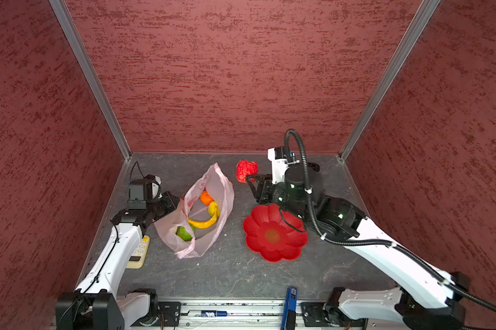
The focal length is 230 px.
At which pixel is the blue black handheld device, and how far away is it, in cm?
(290, 305), 75.5 cm
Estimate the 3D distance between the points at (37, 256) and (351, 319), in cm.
92.3
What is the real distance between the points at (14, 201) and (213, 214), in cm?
61.8
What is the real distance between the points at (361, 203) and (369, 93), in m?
0.51
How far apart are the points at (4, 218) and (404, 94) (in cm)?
134.0
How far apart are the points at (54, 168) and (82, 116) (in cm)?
24.9
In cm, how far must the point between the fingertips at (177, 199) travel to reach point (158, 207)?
14.2
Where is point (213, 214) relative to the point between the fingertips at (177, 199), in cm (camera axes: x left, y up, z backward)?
-13.0, -7.3, -9.1
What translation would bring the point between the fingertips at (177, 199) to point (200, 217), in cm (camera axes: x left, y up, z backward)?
-7.3, -9.3, -13.1
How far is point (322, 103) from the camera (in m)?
1.03
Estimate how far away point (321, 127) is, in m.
1.14
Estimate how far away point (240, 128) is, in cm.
113.6
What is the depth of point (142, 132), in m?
1.17
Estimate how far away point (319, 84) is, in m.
0.96
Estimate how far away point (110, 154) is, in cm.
111.3
